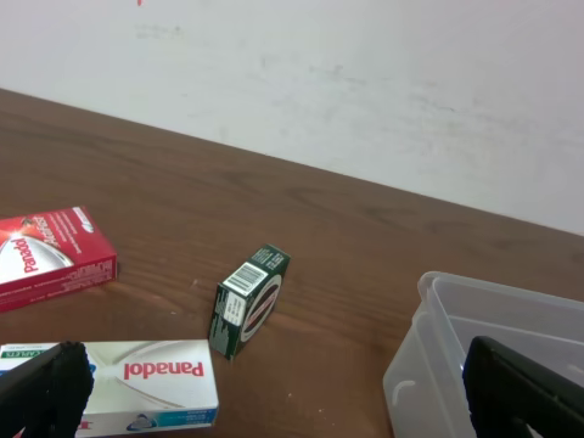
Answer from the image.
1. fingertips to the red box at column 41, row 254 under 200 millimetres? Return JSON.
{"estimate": false}
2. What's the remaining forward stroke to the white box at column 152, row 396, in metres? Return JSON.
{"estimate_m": 0.086}
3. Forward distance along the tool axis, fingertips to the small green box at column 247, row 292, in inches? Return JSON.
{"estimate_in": 5.6}
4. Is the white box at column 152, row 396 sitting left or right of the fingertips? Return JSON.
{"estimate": "left"}
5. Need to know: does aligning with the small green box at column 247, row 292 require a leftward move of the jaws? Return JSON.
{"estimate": true}
